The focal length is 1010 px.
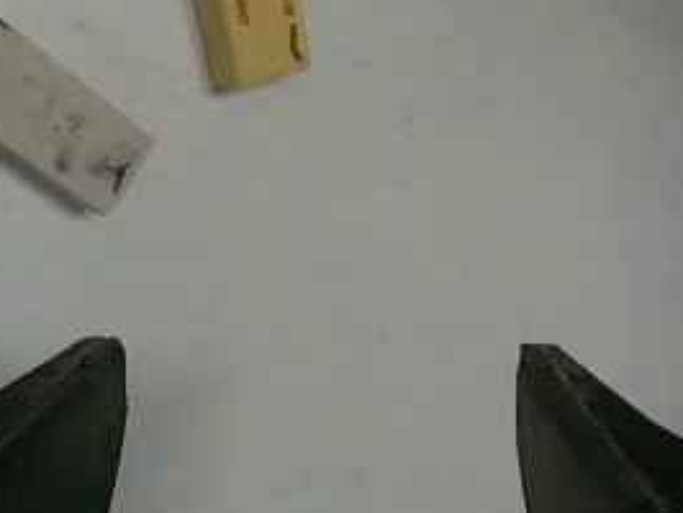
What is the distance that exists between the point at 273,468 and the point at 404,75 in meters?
0.11

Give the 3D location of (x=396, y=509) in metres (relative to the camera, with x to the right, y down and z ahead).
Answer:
(0.017, 0.076, 0.305)

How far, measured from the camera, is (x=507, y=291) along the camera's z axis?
0.32 m

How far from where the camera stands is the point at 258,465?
0.27m

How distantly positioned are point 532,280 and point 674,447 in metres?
0.23

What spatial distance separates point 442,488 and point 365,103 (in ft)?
0.41

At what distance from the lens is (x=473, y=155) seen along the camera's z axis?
30.1 centimetres

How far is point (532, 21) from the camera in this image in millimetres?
308

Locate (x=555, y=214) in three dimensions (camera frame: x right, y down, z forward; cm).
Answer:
(7.0, -1.4, 32.9)

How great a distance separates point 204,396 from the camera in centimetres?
25.4

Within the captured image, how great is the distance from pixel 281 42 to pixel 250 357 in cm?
8.1

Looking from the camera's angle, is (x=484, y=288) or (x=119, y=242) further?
(x=484, y=288)

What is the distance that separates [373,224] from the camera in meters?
0.28

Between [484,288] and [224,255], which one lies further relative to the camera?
[484,288]

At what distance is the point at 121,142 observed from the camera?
0.707 ft

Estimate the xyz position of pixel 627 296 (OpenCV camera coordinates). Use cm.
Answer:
(10.3, 1.4, 36.3)

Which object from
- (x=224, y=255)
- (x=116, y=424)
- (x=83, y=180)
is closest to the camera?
(x=116, y=424)

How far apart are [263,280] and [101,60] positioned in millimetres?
70

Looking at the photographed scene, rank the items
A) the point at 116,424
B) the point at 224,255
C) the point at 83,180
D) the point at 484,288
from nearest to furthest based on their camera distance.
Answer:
the point at 116,424 < the point at 83,180 < the point at 224,255 < the point at 484,288

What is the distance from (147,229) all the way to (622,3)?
0.613ft

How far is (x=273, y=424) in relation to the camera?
269 millimetres

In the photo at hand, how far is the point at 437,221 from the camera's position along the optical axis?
0.969 ft
